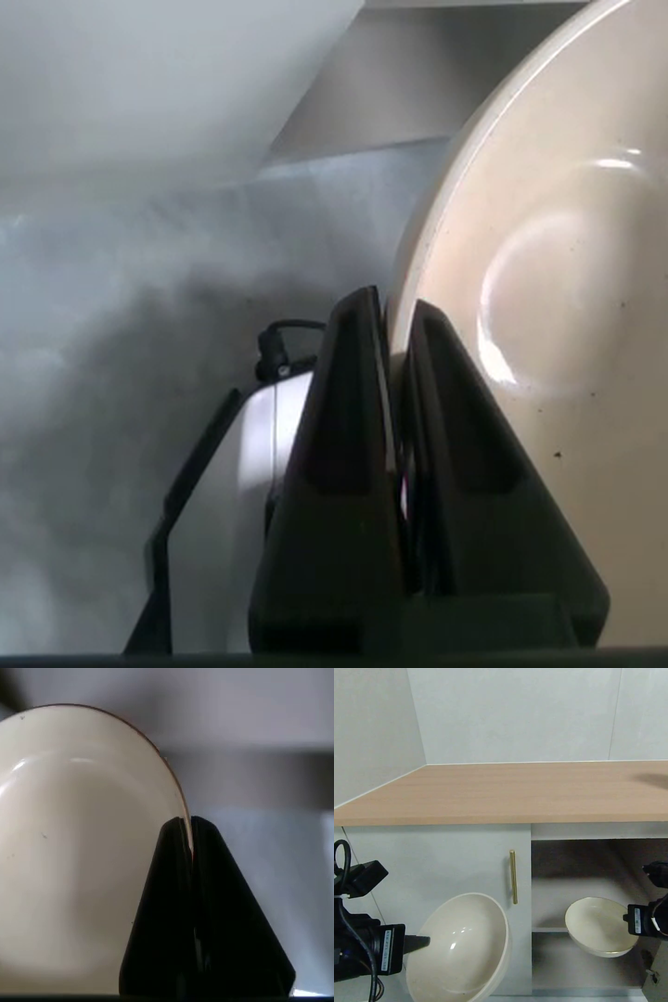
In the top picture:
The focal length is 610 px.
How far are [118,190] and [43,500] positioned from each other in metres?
0.36

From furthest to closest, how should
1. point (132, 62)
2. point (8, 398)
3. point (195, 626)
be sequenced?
point (8, 398) → point (195, 626) → point (132, 62)

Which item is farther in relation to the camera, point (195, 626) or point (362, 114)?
point (362, 114)

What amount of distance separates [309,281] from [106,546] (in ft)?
1.34

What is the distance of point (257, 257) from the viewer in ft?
2.54

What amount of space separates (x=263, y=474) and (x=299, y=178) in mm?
426

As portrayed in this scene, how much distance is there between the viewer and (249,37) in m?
0.37

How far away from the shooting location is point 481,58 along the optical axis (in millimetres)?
773

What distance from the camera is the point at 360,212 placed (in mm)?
817

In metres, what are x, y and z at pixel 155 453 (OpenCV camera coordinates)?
(-0.217, 0.144, 0.731)

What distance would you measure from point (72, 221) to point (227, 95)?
345mm

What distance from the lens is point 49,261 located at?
27.11 inches

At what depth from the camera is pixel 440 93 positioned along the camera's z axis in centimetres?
75.1

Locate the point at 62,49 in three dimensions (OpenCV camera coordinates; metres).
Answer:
(-0.145, -0.152, 0.323)

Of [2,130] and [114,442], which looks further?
[114,442]

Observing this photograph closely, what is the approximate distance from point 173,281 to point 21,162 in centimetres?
30.6

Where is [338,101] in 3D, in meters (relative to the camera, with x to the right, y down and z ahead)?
(0.005, -0.269, 0.699)

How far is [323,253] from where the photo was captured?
80.3 centimetres

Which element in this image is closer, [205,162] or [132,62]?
[132,62]

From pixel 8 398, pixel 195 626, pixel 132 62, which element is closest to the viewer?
pixel 132 62

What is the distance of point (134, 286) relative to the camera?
724 millimetres

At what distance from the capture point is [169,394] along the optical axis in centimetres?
73.9

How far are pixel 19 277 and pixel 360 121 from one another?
426 millimetres
